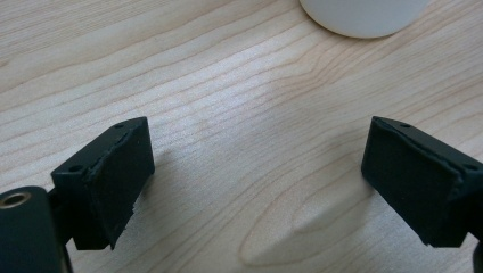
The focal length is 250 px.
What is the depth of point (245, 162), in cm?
10.3
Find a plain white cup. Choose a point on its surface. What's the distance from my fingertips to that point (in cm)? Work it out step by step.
Where the fingertips would meet: at (263, 141), depth ≈ 11.2 cm
Plain white cup: at (355, 18), depth ≈ 12.3 cm
Ahead = object depth − fingertip depth = 12.3 − 11.2 = 1.1 cm
Right of the fingertips ≈ 4.8 cm
Down from the fingertips ≈ -6.1 cm
Straight-line distance = √(ahead² + right² + down²) = √(1.1² + 4.8² + (-6.1)²) = 7.8 cm
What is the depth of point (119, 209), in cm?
6.9
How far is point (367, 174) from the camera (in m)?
0.097
